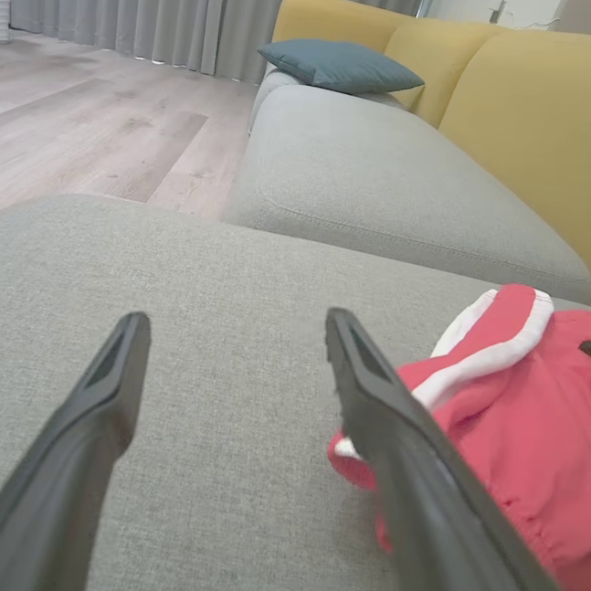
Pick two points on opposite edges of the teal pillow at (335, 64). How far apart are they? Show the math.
Actual span: about 64.6 cm
Edges: (261, 48), (423, 84)
Apparent span = sqrt((423 - 261)^2 + (84 - 48)^2) = 166 px
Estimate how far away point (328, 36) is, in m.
2.527
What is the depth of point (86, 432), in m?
0.071
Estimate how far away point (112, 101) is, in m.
2.187
